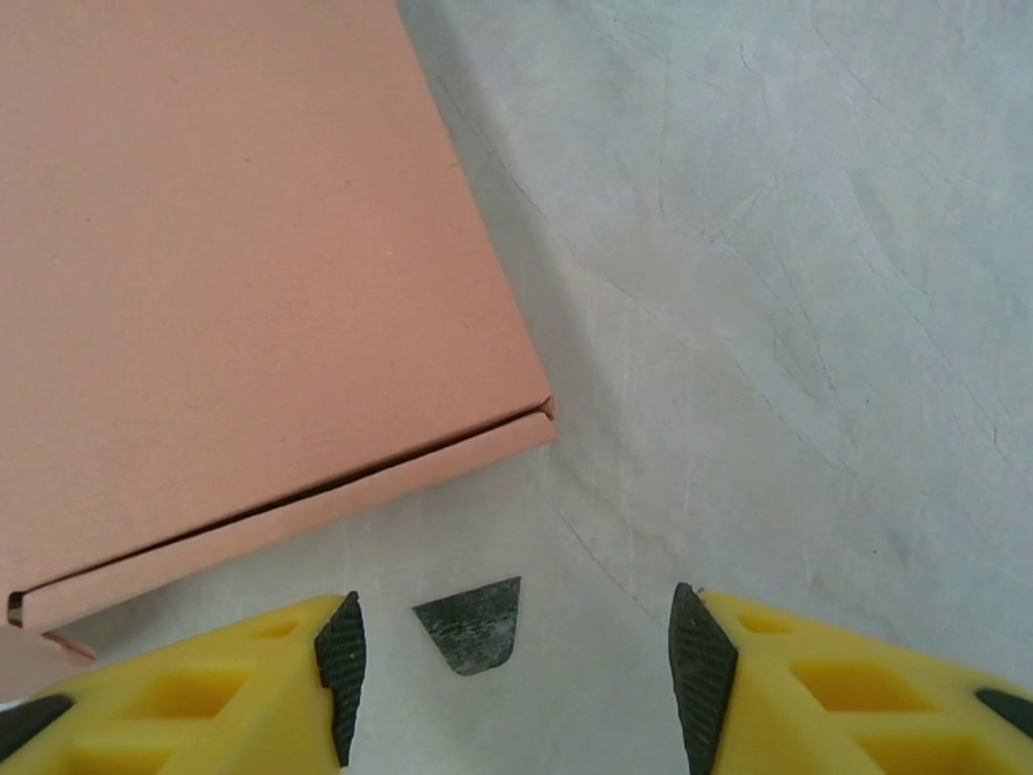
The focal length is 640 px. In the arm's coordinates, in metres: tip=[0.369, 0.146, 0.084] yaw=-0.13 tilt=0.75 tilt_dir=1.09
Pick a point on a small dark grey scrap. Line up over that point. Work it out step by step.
Small dark grey scrap: at (472, 625)
Spot straight below the gripper: (431, 594)
Error right in the picture: about 0.010 m
Error up in the picture: about -0.008 m
Picture right, in the arm's axes = (cos(yaw), sin(yaw)) = (cos(-0.13), sin(-0.13)) = (0.992, -0.130)
Picture up, in the arm's axes = (-sin(yaw), cos(yaw)) = (0.130, 0.992)
Move = error right * picture right + error up * picture up = 0.010 * (0.992, -0.130) + (-0.008) * (0.130, 0.992) = (0.009, -0.009) m
New position = tip + move = (0.369, 0.146) + (0.009, -0.009) = (0.378, 0.137) m
Distance to move = sqrt(0.009^2 + (-0.009)^2) = 0.013 m
Lined up to begin with (within 0.02 m)? 0.013 < 0.02, so yes
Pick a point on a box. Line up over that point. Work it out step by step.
Box: at (263, 338)
Spot straight below the gripper: (431, 594)
Error right in the picture: about -0.042 m
Error up in the picture: about 0.052 m
Picture right, in the arm's axes = (cos(yaw), sin(yaw)) = (cos(-0.13), sin(-0.13)) = (0.992, -0.130)
Picture up, in the arm's axes = (-sin(yaw), cos(yaw)) = (0.130, 0.992)
Move = error right * picture right + error up * picture up = -0.042 * (0.992, -0.130) + 0.052 * (0.130, 0.992) = (-0.035, 0.057) m
New position = tip + move = (0.369, 0.146) + (-0.035, 0.057) = (0.334, 0.203) m
Distance to move = sqrt((-0.035)^2 + 0.057^2) = 0.067 m
Lined up to begin with (within 0.02 m)? 0.067 >= 0.02, so no
